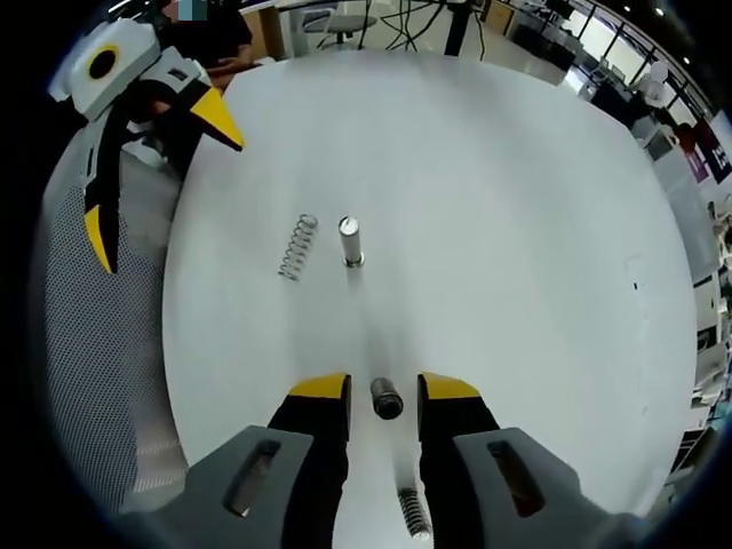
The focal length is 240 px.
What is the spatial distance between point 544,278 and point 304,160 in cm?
26.3

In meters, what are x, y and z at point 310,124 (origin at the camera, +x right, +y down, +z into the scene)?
(-0.075, -0.167, 0.237)

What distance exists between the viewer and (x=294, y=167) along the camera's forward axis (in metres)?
0.216

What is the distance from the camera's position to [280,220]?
0.198 metres

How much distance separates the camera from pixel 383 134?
9.20 inches

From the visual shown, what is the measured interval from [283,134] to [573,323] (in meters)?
0.372

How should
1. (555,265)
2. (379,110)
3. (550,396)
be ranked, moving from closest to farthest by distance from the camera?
(550,396), (555,265), (379,110)

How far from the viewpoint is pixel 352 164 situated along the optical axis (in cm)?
21.9

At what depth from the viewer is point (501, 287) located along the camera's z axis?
18.8cm

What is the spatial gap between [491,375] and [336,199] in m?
0.198

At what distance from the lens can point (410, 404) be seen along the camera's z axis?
6.24 inches

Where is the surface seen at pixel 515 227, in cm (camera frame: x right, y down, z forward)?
(13.6, -4.1, 20.7)

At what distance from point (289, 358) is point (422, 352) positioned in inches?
3.90

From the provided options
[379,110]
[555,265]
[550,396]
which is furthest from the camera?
[379,110]

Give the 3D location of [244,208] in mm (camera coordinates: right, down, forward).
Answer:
(-124, -57, 201)

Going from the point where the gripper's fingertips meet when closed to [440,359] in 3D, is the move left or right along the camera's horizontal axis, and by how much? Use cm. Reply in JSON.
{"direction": "right", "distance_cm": 4.5}

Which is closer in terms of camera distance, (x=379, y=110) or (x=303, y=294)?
(x=303, y=294)

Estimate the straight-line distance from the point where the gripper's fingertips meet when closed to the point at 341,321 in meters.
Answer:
0.062

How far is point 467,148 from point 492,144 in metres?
0.041

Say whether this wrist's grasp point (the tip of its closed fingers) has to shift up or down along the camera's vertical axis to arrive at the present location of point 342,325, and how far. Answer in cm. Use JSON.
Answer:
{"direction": "up", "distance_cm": 2.0}

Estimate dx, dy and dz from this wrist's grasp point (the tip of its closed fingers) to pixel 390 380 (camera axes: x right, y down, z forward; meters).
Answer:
(0.007, 0.019, 0.037)

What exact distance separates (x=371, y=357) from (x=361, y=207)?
12.3 cm

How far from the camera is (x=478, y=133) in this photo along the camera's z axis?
24.6cm

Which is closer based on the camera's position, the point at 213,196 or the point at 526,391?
the point at 526,391

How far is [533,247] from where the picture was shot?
0.661 ft

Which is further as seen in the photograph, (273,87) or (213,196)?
(273,87)

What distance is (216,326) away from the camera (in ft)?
0.550
